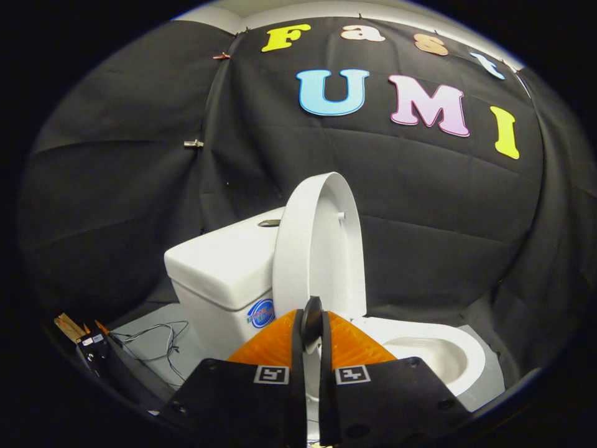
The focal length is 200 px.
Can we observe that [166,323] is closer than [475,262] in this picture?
No

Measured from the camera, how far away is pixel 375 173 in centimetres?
65.0

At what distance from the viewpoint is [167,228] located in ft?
2.579

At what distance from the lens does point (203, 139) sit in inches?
31.28

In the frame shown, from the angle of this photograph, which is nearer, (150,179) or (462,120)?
(462,120)

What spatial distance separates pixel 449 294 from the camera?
0.658 meters

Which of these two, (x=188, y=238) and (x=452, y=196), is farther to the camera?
(x=188, y=238)

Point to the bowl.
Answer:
(439, 352)

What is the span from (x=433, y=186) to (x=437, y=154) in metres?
0.137

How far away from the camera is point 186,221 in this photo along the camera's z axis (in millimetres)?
857

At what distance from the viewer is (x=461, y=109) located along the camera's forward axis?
475mm

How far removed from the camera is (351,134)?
2.106 feet

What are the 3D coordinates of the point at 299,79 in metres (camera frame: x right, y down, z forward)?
(-0.013, -0.694, 0.645)

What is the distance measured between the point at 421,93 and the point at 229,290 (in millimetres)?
910

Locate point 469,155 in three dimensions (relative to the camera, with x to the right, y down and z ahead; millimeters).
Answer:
(619, -306, 514)

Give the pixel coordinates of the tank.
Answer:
[221, 267]

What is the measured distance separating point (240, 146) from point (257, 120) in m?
0.143

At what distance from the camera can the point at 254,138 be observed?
75.1 cm

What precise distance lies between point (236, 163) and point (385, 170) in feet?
1.939
